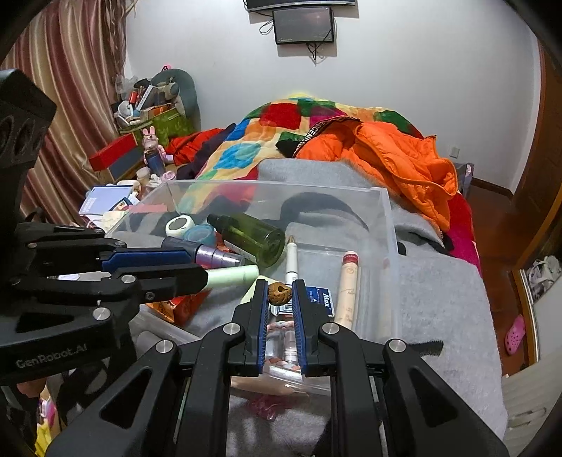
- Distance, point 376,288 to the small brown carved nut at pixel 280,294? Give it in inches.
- 3.5 inches
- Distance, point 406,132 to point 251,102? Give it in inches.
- 51.4 inches
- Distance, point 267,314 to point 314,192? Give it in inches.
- 5.0 inches
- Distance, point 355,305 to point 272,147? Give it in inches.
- 22.5 inches
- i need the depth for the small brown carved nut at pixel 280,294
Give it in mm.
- 115 millimeters
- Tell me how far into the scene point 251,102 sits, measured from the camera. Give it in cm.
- 150.8 centimeters
